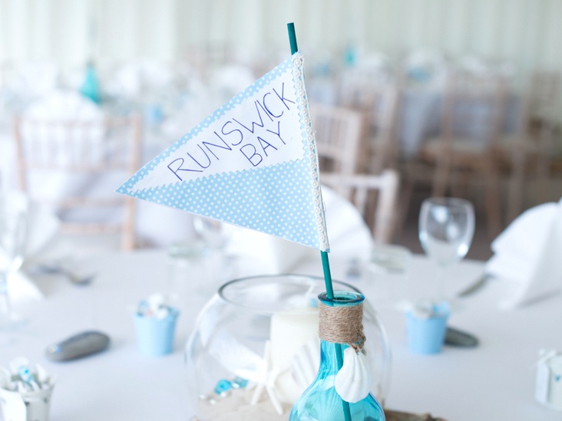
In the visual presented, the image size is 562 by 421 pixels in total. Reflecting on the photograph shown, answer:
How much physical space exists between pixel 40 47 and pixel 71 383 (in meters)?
4.90

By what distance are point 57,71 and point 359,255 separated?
2885 millimetres

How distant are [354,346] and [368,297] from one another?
637 millimetres

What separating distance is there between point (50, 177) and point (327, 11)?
526 cm

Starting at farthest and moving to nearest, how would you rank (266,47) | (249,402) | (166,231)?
(266,47) → (166,231) → (249,402)

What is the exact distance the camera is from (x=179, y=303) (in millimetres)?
1150

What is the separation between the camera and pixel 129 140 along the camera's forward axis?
97.9 inches

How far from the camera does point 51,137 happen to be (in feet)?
7.96

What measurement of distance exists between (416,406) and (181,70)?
3.71 m

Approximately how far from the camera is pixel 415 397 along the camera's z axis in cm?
87

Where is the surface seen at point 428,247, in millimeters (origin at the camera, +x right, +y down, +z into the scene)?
(258, 64, 1275)

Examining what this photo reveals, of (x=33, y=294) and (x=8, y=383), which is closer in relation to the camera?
(x=8, y=383)

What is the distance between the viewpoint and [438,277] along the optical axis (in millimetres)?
1270

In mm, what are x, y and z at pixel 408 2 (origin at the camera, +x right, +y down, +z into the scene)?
(1248, -2046, 7191)

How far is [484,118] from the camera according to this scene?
4396 mm

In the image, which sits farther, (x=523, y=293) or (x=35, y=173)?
(x=35, y=173)

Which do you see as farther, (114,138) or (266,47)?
(266,47)

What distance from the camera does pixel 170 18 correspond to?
6.30 meters

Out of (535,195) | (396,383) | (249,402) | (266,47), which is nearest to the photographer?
(249,402)

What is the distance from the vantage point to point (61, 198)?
7.51 ft

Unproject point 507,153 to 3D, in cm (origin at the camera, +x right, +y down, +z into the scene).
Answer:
(137, -35, 446)

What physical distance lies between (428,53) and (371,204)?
3007 mm

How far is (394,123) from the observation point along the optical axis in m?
4.12
